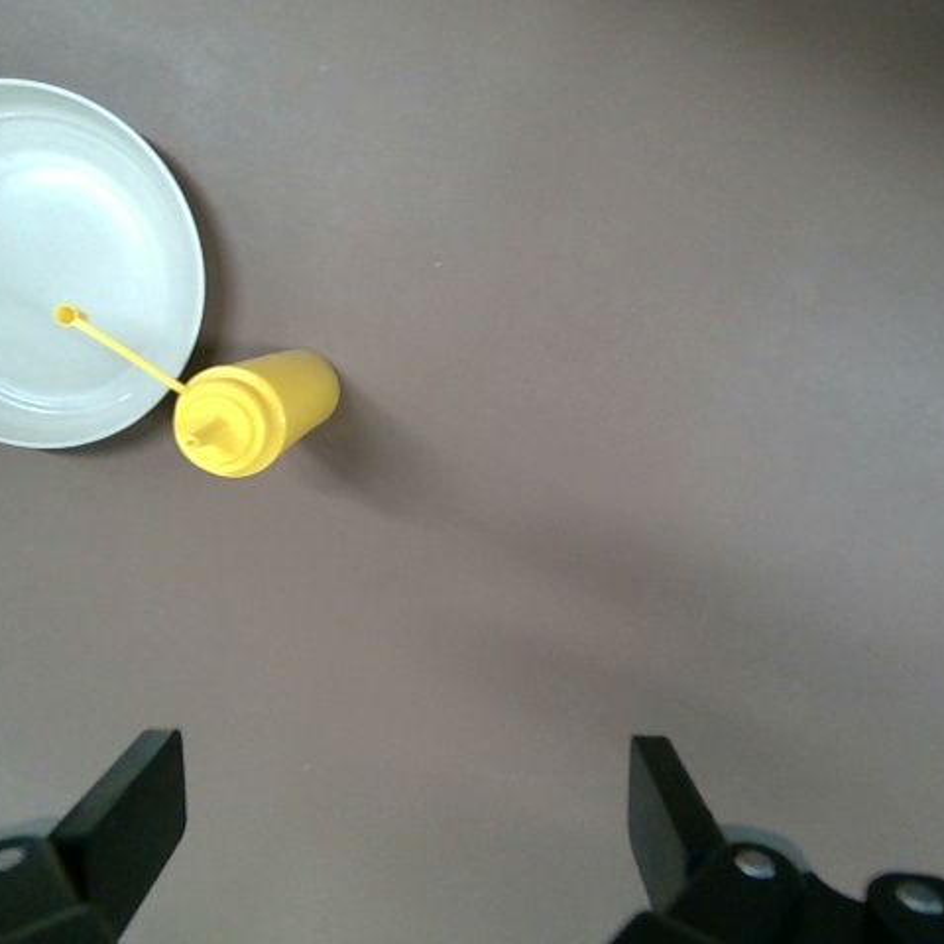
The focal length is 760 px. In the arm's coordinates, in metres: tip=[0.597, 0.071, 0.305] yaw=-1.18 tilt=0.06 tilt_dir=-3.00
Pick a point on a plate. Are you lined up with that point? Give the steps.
Plate: at (10, 201)
Where the gripper would land: (448, 483)
Offset right in the image ~ -0.246 m
Offset up in the image ~ 0.169 m
Image right, in the arm's axes = (cos(yaw), sin(yaw)) = (cos(-1.18), sin(-1.18)) = (0.381, -0.925)
Image up, in the arm's axes = (-sin(yaw), cos(yaw)) = (0.925, 0.381)
Move = offset right * image right + offset up * image up = -0.246 * (0.381, -0.925) + 0.169 * (0.925, 0.381) = (0.063, 0.292) m
Goal = tip + move = (0.597, 0.071) + (0.063, 0.292) = (0.660, 0.363) m
Distance to move = sqrt(0.063**2 + 0.292**2) = 0.299 m
Lined up (within 0.02 m)? 0.299 >= 0.02, so no
